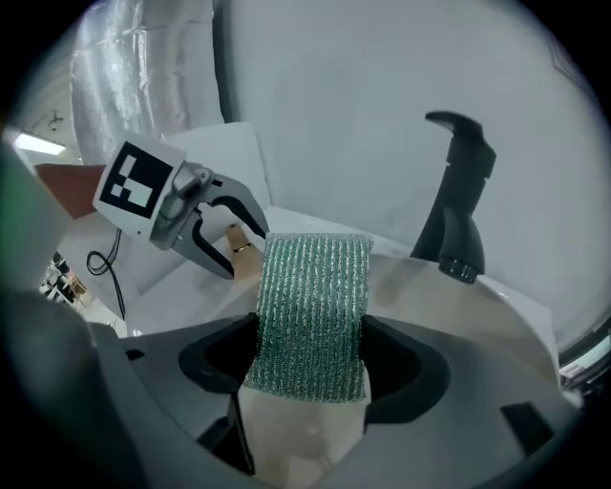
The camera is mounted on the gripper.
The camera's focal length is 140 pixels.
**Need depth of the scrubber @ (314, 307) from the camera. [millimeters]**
87 millimeters

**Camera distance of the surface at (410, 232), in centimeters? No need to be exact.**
24 centimeters

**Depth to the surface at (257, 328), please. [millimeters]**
83 millimeters

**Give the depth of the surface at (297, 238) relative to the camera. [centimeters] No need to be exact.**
11 centimeters

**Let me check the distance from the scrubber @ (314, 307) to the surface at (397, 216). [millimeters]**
243 millimeters

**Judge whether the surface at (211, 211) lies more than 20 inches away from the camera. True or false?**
false

